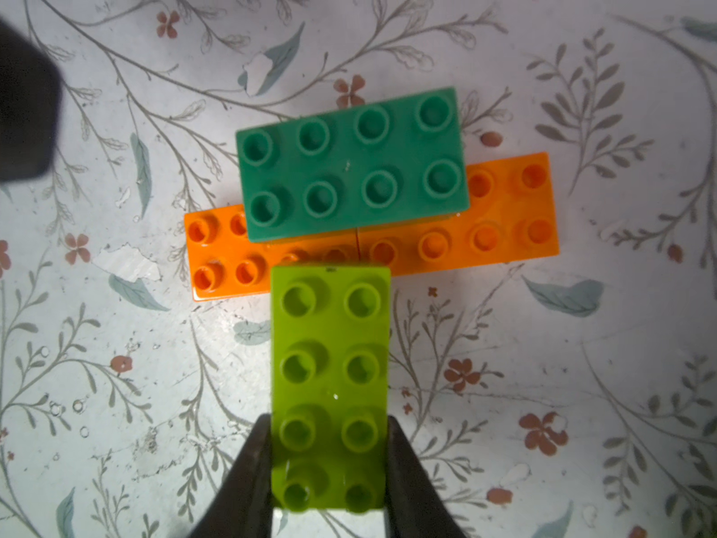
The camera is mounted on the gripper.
Q1. Is the surface at <673, 80> at less than 50 millimeters from the camera?
A1. No

Q2. Compute the norm of the vector from the surface at <218, 310> to the surface at <111, 458>. Tell me briefly.
A2. Somewhere around 86 millimeters.

Q3. How far back from the lens is the surface at <499, 334>? Tell me briefly.
A3. Close to 125 millimeters.

